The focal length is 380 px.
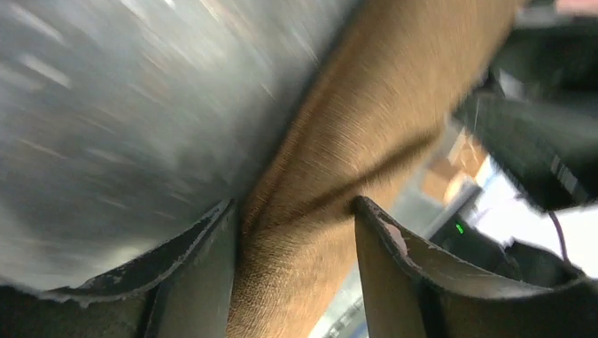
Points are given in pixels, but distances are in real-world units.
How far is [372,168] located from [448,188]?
0.203 metres

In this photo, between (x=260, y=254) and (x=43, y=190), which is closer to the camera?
(x=43, y=190)

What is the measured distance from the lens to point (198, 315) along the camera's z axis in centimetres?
8.7

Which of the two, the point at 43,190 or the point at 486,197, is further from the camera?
the point at 486,197

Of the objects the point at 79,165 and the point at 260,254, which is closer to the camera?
the point at 79,165

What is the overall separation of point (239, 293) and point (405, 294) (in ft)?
0.268

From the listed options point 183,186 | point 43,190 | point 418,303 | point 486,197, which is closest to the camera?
point 418,303

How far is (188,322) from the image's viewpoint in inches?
3.12

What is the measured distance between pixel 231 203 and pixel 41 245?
0.055 metres

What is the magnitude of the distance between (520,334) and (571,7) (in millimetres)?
317

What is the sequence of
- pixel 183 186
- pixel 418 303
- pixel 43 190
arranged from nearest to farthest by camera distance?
pixel 418 303
pixel 43 190
pixel 183 186

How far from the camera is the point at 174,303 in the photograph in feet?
0.232

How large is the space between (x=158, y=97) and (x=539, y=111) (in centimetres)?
15.7

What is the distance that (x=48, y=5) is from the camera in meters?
0.076

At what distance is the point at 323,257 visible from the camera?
15.5 centimetres

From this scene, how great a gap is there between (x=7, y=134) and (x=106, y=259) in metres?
0.051

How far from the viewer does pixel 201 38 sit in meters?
0.105

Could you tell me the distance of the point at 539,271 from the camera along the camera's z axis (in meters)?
0.428

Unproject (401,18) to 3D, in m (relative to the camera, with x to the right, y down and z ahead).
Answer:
(0.038, -0.056, 0.139)

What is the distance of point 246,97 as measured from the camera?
0.424ft

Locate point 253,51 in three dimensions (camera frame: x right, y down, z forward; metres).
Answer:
(-0.014, -0.038, 0.122)

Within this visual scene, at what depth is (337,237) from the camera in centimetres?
15.5

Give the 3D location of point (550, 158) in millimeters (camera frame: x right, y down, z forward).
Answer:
(119, -5, 179)
